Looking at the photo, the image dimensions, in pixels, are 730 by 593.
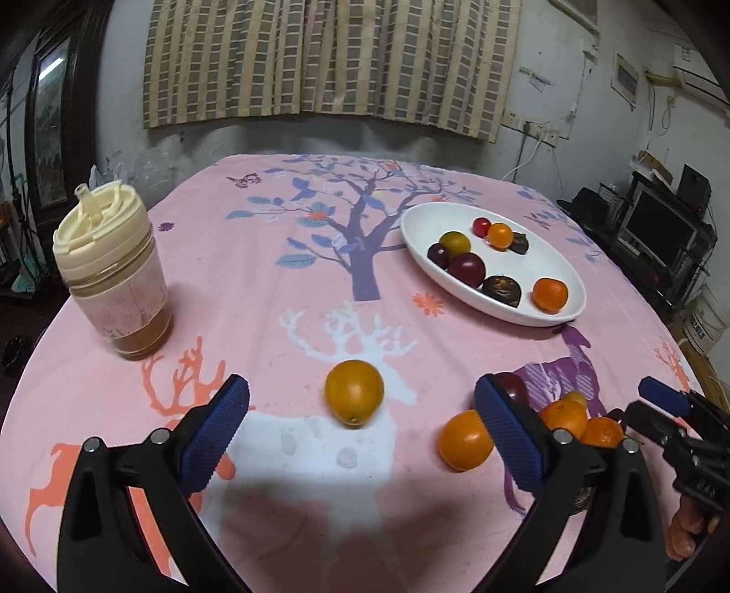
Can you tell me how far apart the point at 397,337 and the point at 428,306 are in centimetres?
5.4

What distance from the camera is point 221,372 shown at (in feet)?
0.573

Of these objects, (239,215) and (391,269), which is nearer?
(391,269)

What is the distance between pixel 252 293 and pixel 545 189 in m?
1.433

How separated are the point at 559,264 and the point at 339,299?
32.1cm

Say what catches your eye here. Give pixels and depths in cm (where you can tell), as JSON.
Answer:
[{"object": "white oval plate", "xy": [565, 269], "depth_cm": 31.8}, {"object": "yellow-orange fruit", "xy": [354, 392], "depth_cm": 15.5}, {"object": "cream lid", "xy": [106, 237]}]

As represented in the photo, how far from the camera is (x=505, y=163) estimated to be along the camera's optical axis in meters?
1.036

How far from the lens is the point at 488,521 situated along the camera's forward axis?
0.385 feet

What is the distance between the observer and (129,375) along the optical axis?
0.515 ft

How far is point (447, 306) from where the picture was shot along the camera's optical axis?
0.262 meters

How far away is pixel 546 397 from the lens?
19.2 centimetres

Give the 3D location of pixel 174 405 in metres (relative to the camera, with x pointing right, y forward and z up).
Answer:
(-0.125, 0.149, -0.071)

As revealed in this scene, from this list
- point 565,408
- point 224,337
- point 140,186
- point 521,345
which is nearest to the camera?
point 565,408

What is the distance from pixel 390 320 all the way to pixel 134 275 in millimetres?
201

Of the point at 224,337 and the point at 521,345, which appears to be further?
the point at 521,345

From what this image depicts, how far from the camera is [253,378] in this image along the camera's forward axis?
0.177 metres

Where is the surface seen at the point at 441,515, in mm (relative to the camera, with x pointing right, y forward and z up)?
(47, 123, -125)

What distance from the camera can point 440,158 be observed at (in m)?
1.035
